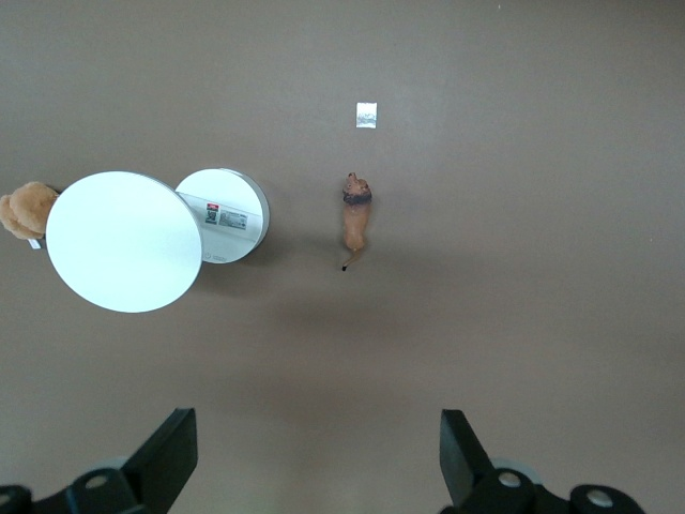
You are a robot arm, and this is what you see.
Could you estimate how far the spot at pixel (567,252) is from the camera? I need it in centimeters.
54.1 centimeters, roughly.

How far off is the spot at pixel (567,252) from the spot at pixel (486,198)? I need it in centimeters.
Somewhere around 13.1 centimeters.

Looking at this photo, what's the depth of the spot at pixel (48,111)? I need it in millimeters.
Estimated at 518 millimeters.

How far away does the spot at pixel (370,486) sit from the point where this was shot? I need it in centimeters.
63.9 centimeters.

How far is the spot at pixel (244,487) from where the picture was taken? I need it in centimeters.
I'd say 64.7 centimeters.

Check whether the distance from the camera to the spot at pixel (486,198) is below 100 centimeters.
Yes.

